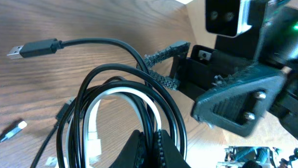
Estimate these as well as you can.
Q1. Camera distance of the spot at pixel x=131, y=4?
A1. 49.4 cm

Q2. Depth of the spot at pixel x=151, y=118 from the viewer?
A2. 9.8 cm

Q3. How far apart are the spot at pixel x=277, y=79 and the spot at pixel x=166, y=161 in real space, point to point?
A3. 12.1 cm

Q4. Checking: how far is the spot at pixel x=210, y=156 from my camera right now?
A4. 69.9 cm

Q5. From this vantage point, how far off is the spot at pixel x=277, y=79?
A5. 12.6 cm

